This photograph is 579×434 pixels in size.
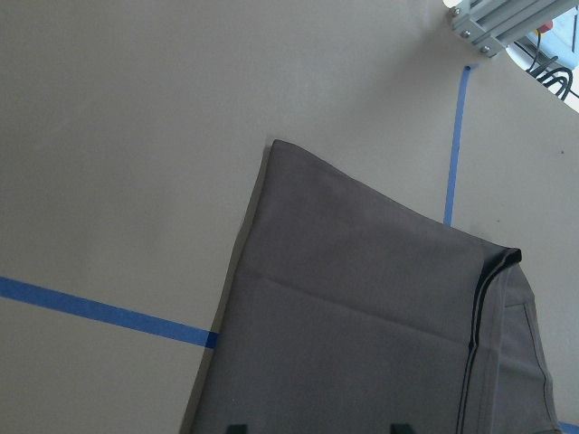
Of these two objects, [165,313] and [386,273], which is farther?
[386,273]

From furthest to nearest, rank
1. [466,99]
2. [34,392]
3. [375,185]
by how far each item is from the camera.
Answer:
1. [466,99]
2. [375,185]
3. [34,392]

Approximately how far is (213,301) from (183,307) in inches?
0.80

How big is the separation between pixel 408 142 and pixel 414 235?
0.090m

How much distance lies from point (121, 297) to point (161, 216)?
0.056 meters

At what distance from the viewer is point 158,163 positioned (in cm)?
28.1

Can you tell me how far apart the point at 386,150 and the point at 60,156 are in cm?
26.5

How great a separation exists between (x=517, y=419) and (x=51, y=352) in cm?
40.9

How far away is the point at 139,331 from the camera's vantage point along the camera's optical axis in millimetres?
256

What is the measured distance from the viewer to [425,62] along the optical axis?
1.434ft

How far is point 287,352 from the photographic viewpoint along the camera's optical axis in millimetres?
299

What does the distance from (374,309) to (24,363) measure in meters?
0.243

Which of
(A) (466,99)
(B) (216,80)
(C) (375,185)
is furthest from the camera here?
(A) (466,99)

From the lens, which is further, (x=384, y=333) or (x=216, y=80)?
(x=384, y=333)

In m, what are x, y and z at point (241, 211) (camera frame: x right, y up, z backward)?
(-0.035, 0.006, -0.304)

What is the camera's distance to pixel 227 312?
0.930ft

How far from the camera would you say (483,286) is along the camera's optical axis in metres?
0.414

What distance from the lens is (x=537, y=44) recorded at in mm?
637

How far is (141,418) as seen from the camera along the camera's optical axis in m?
0.247

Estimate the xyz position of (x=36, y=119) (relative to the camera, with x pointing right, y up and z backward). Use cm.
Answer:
(-15.1, 5.9, -25.0)

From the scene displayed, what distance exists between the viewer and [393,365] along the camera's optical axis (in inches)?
13.55

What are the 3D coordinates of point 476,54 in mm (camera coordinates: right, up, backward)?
(214, 190, -483)

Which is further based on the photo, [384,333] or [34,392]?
[384,333]
